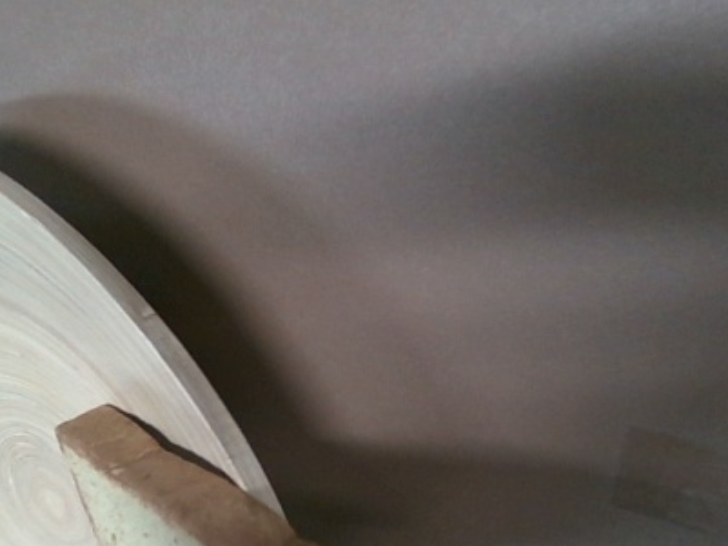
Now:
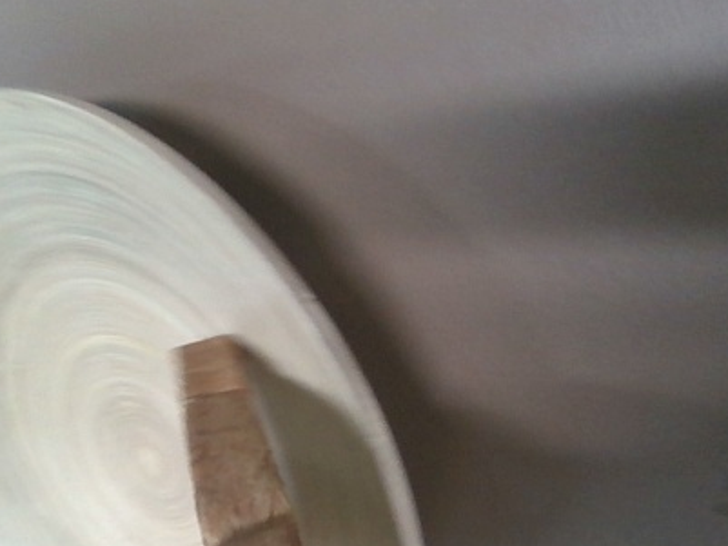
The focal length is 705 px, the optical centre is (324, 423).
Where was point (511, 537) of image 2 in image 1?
out of view
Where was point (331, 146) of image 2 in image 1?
[179, 153]
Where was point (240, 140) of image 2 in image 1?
[92, 157]
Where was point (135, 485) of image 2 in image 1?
[44, 529]
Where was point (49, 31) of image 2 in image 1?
out of view
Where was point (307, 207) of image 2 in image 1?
[166, 221]
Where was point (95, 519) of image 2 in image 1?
out of view
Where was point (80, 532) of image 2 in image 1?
out of view
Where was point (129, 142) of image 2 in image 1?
out of view
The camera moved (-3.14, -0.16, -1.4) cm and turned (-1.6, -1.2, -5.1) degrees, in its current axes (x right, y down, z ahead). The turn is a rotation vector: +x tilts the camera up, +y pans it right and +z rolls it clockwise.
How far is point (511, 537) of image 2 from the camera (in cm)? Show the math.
In image 1: out of view, so can't triangulate
Depth by eye: about 22.9 cm
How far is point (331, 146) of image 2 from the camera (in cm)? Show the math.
In image 1: (179, 153)
Lens distortion: small
With the camera's turn undone = (179, 153) rotated by (1.6, 1.2, 5.1) degrees = (218, 120)
Shift in x = 218 - 331 = -113 px
Pixels from centre = 218 - 324 = -106 px
Depth = (focal length * move right - pixels from centre * move ahead) / shift = (705 * (-3.14) - (-106) * (-1.4)) / (-113) = (-2213.7 - 148.4) / (-113) = -2362.1 / (-113) = 20.9 cm
